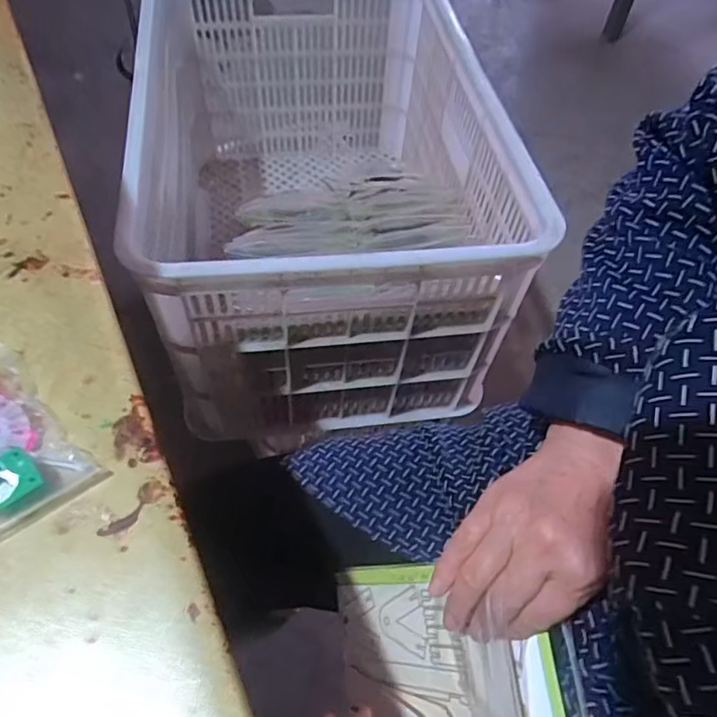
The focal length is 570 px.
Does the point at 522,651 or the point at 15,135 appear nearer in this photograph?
the point at 522,651

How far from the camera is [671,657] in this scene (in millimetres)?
192

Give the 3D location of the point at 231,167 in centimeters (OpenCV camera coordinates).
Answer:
(-23.4, -35.0, 104.4)

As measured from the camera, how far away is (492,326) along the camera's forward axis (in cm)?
62.5

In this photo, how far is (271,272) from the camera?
19.86 inches

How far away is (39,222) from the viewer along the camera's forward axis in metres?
0.375

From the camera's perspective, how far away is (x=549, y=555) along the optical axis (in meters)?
0.297

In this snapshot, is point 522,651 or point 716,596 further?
point 522,651

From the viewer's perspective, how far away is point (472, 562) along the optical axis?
0.321 m

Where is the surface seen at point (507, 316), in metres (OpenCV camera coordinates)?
(0.165, -0.047, 0.633)

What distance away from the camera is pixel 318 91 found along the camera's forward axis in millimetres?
990

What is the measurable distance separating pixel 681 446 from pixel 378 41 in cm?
90.5

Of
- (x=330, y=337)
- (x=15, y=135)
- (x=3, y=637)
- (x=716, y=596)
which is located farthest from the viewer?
(x=330, y=337)

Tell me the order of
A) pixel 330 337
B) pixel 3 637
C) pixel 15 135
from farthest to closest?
pixel 330 337 → pixel 15 135 → pixel 3 637

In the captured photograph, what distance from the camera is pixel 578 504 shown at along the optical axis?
309 millimetres

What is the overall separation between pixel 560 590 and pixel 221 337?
0.401m

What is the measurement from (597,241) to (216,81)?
2.558ft

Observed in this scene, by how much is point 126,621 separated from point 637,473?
223 millimetres

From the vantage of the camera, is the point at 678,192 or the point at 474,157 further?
the point at 474,157

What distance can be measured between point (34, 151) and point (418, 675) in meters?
0.471

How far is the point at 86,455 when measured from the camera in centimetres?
28.4

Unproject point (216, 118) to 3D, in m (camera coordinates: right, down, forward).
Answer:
(-0.247, -0.418, 0.989)

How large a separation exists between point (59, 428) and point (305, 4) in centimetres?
83.2
